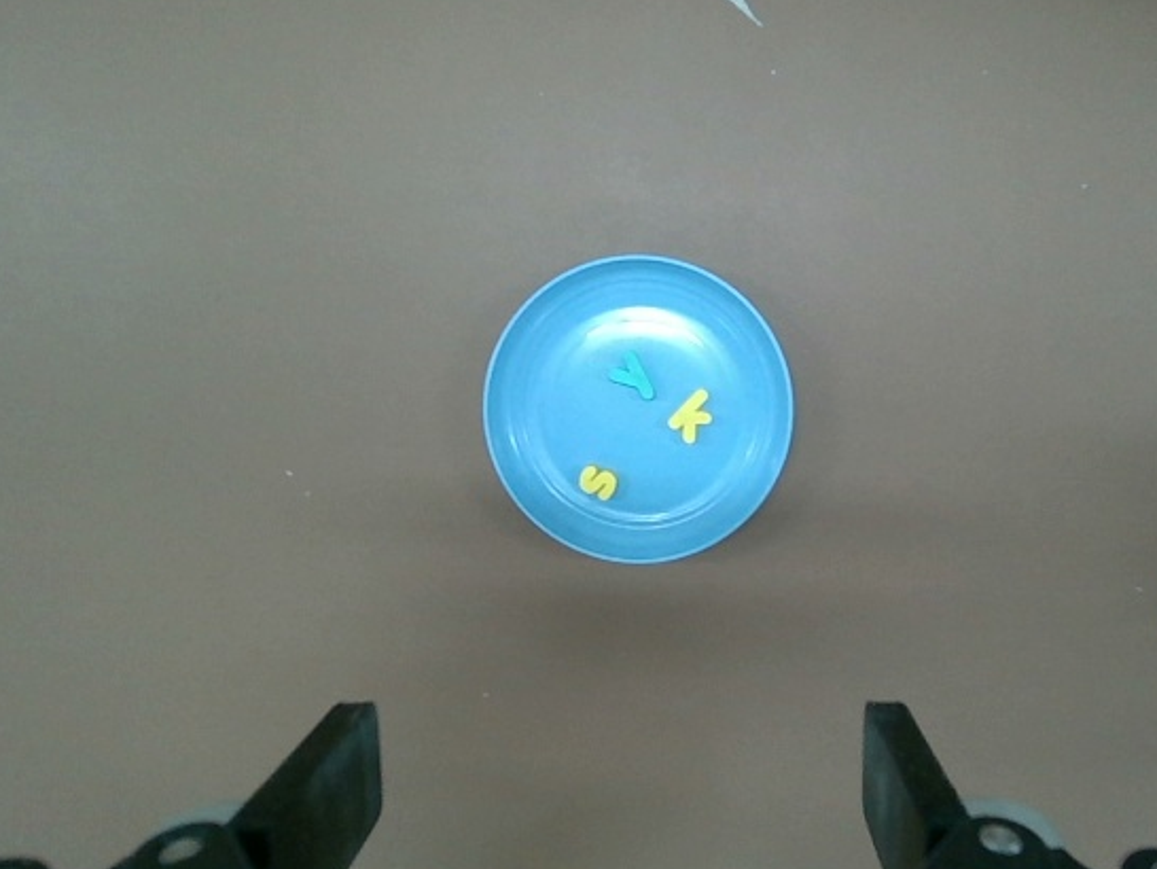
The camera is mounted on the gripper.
**Question:** Determine the physical width of the blue plate at (638, 388). Give it in cm. Number only.
**Answer:** 19.6

